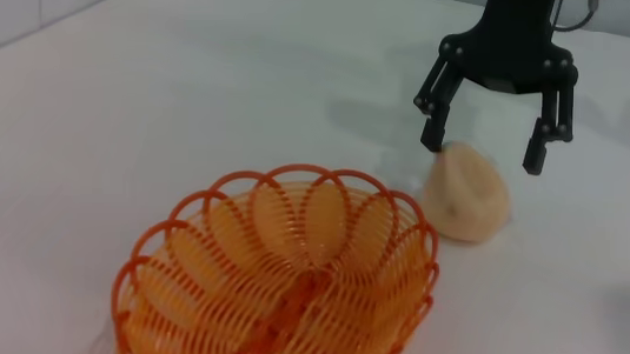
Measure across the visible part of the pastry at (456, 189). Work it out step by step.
Real span ~ 6.0 cm
Opposite edges: (431, 164), (498, 231)
Span in pixels = sqrt((498 - 431)**2 + (231 - 164)**2) = 95 px
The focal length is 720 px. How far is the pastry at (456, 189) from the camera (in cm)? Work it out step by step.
Distance = focal length * real span / span in pixels = 720 * 6.0 / 95 = 45.5 cm
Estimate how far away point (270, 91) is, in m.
0.60
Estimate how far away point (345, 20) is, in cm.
79.0
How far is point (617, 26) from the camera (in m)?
0.88
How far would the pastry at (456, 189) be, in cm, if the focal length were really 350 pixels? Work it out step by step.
Distance = focal length * real span / span in pixels = 350 * 6.0 / 95 = 22.1 cm
